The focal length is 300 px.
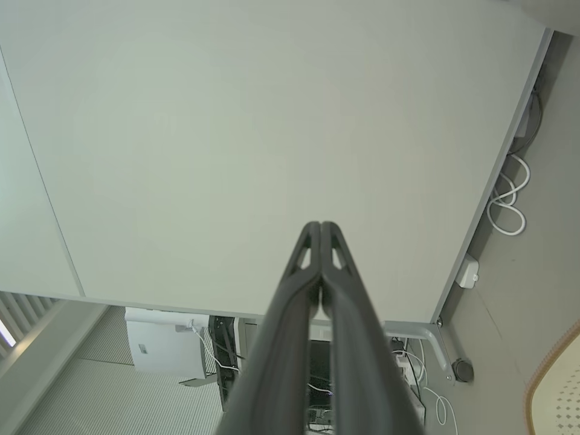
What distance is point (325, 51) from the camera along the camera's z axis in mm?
594

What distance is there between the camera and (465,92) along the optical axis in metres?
0.599

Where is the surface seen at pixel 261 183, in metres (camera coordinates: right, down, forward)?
(-0.070, -0.085, 0.763)

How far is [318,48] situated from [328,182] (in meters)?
0.299

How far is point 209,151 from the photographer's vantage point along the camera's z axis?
733mm

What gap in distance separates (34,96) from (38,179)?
0.224 m

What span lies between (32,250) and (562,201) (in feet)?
4.646

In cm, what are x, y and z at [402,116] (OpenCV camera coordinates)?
(25.3, -22.8, 64.0)

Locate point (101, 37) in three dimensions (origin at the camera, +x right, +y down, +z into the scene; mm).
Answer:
(-384, -366, 625)

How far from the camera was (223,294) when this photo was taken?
0.979 meters

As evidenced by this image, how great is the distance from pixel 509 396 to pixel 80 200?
47.68 inches

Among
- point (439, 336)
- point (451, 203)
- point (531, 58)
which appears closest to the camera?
point (531, 58)

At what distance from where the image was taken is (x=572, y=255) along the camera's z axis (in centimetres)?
51.2

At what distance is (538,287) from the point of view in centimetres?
59.2

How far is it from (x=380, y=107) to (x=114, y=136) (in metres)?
0.621

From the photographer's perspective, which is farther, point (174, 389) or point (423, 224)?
point (174, 389)

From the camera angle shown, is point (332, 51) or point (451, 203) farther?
point (451, 203)

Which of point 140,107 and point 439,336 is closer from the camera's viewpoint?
point 140,107

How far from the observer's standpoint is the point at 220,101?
670mm

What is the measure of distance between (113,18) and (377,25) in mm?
523

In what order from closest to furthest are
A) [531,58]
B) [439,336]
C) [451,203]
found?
[531,58]
[451,203]
[439,336]

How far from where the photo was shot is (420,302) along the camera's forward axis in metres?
0.926

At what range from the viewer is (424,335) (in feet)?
3.138
